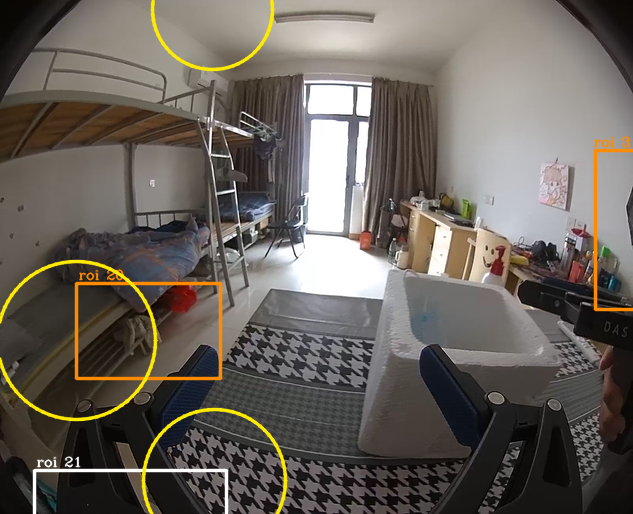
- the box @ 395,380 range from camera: 0.16 m
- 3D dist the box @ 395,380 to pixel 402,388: 0.01 m
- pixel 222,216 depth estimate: 2.63 m
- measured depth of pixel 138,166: 1.79 m
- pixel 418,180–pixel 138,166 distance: 3.78 m
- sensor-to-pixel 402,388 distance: 0.17 m
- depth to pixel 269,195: 3.56 m
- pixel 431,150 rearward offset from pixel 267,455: 2.94 m
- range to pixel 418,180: 3.40 m
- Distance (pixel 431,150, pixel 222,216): 3.18 m
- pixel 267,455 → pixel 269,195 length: 3.71 m
